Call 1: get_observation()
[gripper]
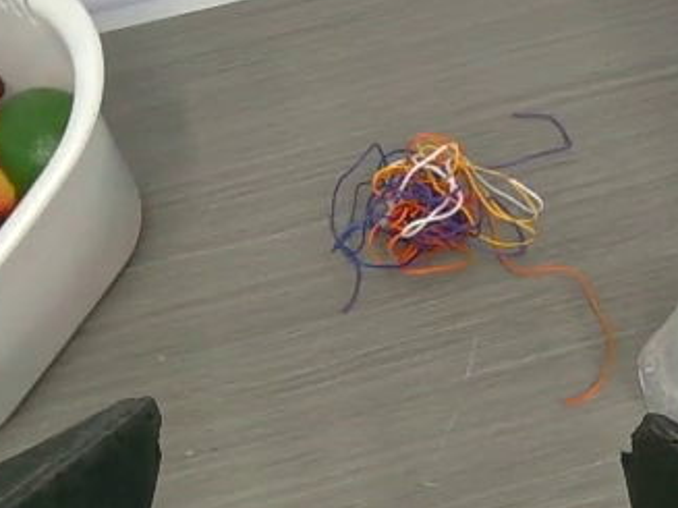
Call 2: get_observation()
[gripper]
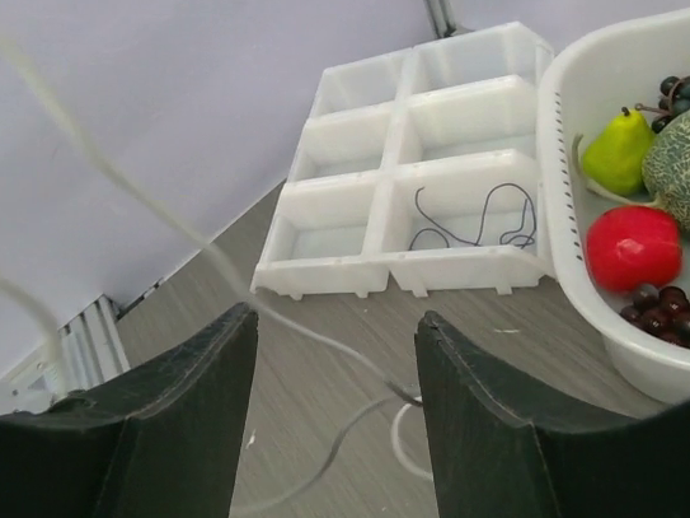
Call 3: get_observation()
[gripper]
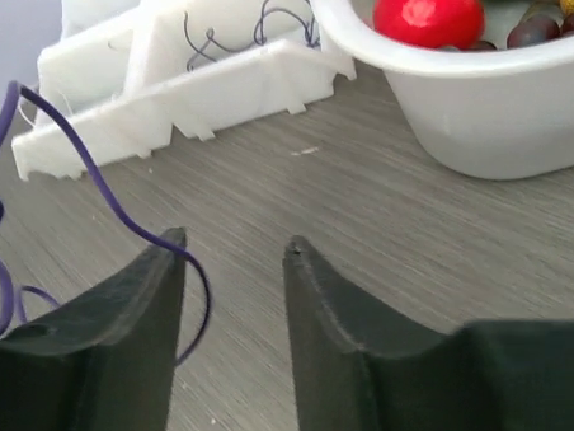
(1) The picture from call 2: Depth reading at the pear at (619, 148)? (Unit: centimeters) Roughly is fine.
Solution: 47 cm.
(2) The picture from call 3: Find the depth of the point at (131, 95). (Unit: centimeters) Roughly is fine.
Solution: 40 cm.
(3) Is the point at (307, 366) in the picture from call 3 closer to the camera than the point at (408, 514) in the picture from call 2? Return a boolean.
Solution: True
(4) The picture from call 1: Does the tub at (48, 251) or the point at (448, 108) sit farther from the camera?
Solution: The point at (448, 108).
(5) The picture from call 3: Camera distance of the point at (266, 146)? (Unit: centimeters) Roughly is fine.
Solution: 43 cm.
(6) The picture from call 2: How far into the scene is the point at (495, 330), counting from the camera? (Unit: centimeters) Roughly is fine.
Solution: 49 cm.
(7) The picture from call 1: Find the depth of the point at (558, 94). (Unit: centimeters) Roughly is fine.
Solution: 56 cm.
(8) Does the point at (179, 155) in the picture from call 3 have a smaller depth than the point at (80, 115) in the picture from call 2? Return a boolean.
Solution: True
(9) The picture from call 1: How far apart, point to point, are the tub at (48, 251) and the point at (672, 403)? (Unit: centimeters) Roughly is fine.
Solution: 34 cm.
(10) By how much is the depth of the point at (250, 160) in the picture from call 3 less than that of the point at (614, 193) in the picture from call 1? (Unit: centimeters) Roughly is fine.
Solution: 10 cm.
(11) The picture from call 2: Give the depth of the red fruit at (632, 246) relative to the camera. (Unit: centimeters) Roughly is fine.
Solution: 41 cm.
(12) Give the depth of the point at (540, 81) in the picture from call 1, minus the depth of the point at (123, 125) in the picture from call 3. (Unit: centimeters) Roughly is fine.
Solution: 13 cm.
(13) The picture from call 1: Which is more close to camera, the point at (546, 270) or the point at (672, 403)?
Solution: The point at (672, 403).
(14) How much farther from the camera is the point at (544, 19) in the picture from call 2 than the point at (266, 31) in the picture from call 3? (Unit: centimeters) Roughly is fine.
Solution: 20 cm.
